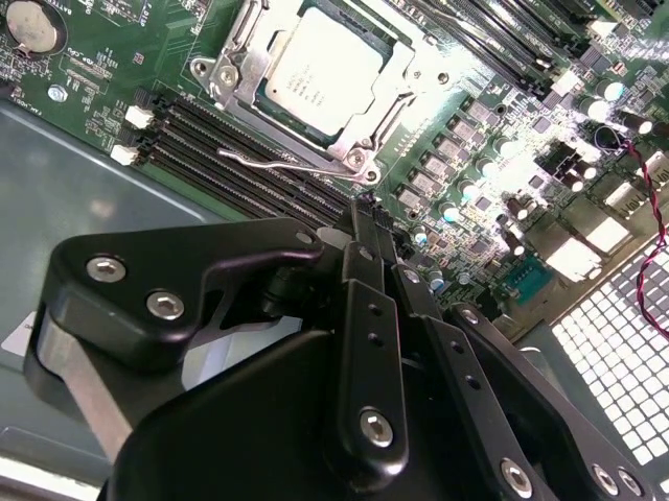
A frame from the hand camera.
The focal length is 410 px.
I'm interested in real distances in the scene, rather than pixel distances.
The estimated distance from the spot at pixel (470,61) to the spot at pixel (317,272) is 13.4 centimeters.
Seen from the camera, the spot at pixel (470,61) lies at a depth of 18.3 centimeters.
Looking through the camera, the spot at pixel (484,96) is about 19.1 centimeters away.
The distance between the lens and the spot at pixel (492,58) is 18.1 centimeters.
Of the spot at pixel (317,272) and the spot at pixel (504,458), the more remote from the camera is the spot at pixel (317,272).
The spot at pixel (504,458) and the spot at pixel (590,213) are 17.4 centimeters apart.
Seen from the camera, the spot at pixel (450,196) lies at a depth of 21.7 centimeters.
